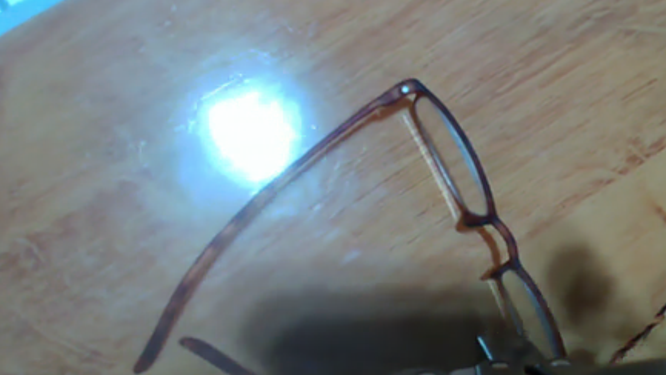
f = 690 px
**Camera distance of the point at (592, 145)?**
I'd say 0.269 meters.

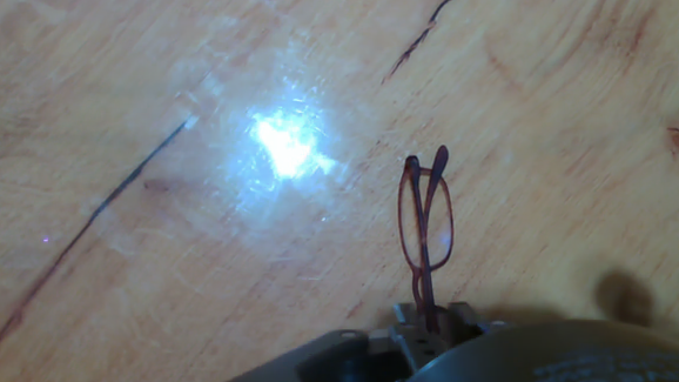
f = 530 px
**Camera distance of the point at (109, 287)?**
I'd say 0.264 meters.

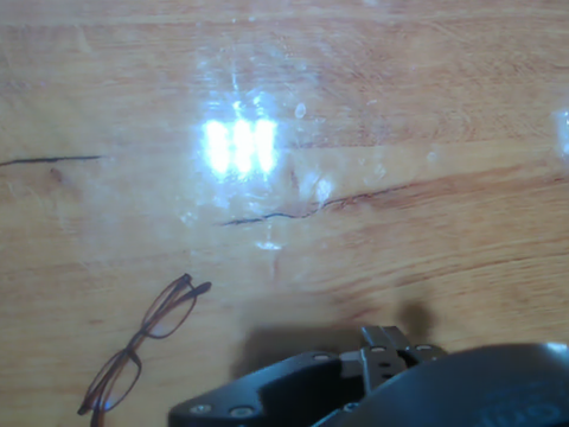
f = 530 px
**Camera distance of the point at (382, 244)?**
I'd say 0.433 meters.

